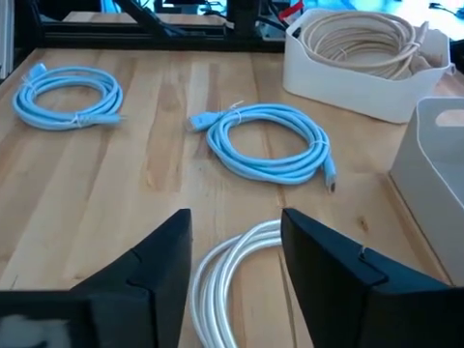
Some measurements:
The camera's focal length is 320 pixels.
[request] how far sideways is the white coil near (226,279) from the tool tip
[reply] Left 0.1 cm
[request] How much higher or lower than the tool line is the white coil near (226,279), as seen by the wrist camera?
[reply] Down 10.5 cm
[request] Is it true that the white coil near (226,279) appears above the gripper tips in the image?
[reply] No
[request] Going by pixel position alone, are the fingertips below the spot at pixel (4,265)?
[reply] No
